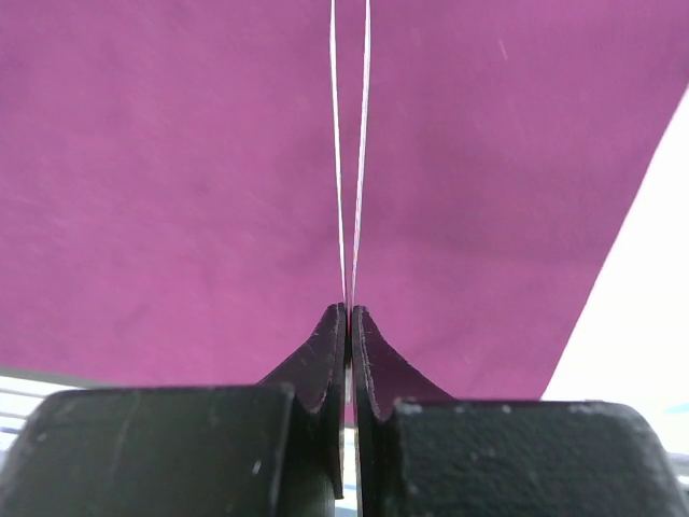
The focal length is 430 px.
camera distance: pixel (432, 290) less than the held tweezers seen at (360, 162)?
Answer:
No.
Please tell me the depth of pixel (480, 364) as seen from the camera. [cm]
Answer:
21.8 cm.
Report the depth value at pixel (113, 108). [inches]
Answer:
6.7 in.
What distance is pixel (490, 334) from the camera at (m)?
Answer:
0.206 m.
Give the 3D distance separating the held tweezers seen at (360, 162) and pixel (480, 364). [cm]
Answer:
12.2 cm.
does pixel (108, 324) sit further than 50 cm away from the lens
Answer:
No.
